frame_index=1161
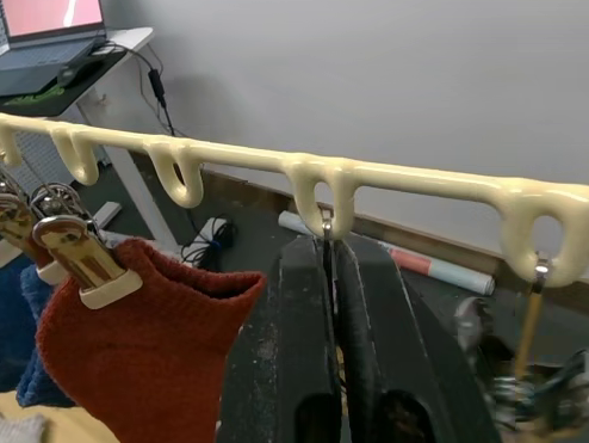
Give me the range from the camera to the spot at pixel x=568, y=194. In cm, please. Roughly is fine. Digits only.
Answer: 8
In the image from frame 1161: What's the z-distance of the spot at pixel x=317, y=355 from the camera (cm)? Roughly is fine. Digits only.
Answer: 6
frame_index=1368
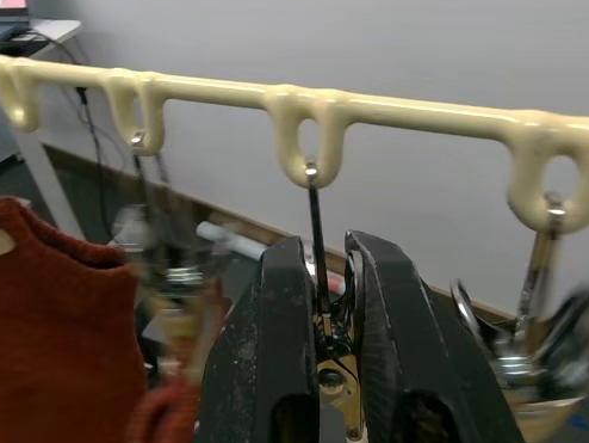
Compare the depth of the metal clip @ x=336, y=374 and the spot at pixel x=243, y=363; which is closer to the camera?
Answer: spot at pixel x=243, y=363
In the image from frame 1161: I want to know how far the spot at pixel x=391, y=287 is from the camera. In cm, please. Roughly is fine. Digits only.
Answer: 8
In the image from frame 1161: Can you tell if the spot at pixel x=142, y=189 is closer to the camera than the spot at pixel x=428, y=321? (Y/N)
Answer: N
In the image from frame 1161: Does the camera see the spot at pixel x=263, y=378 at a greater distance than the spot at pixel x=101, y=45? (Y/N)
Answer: N
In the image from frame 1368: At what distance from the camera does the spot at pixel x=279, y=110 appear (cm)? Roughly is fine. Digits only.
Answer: 11
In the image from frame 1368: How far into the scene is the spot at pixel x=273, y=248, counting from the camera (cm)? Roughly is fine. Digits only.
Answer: 9
